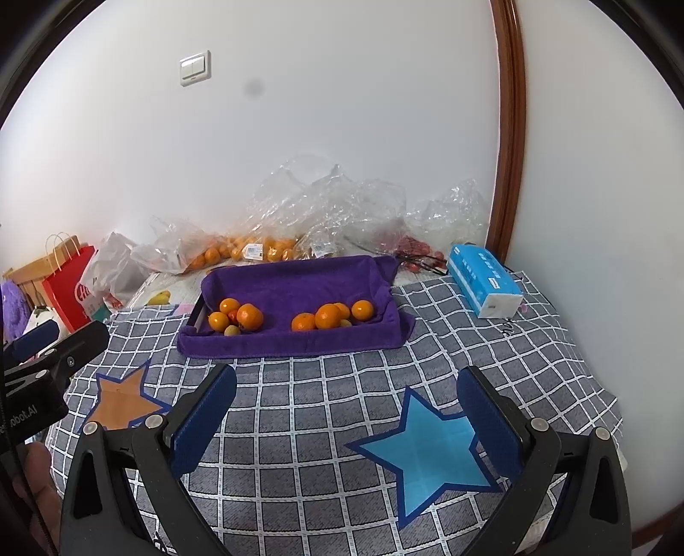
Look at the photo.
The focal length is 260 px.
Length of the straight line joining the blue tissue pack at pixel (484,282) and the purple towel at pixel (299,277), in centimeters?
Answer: Close to 34.6 centimeters.
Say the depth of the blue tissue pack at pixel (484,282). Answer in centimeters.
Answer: Depth: 39.1 centimeters.
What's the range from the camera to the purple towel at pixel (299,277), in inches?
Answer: Roughly 20.4 inches.
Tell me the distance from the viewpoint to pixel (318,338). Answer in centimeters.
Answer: Pixel (318,338) sits about 35.6 centimeters away.
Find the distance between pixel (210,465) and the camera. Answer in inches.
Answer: It's 8.5 inches away.
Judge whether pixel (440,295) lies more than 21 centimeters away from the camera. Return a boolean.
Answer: True
